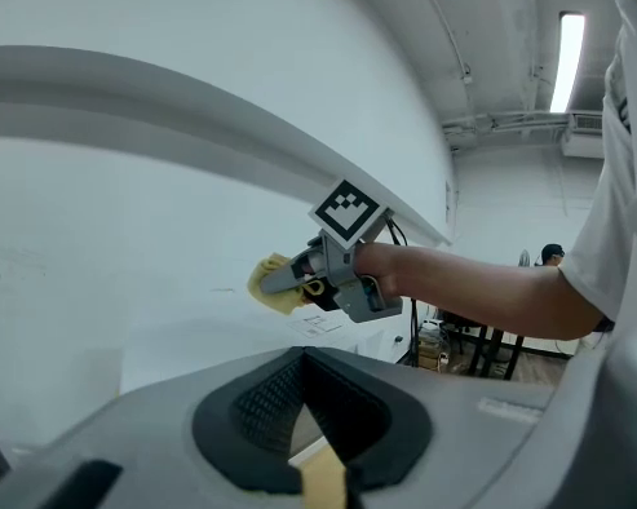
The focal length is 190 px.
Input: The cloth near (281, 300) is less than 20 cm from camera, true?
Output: no
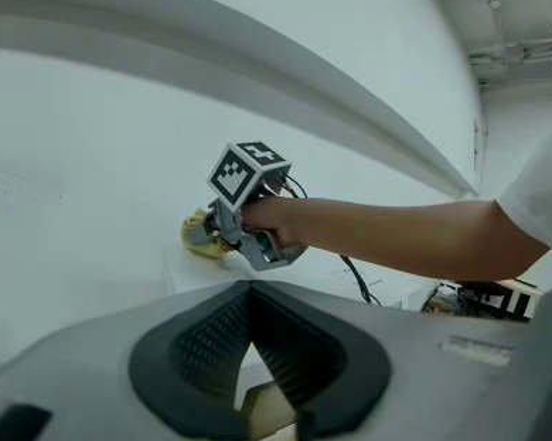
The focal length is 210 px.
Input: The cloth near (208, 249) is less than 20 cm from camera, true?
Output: no
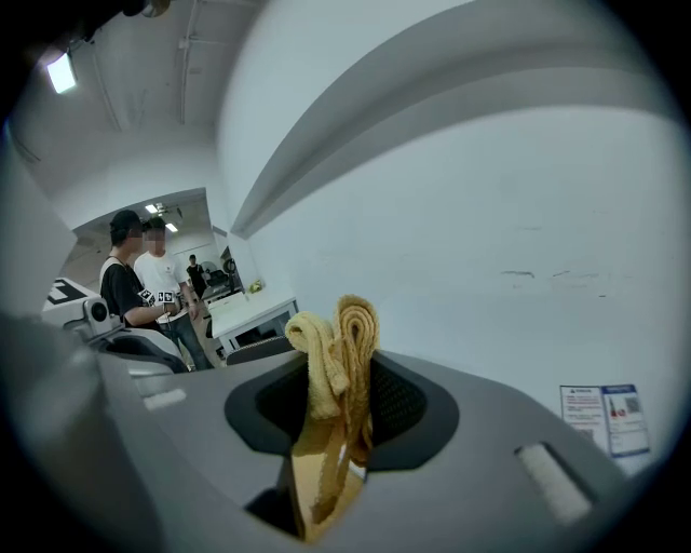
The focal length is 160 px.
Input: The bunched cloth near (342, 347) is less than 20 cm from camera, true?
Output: yes
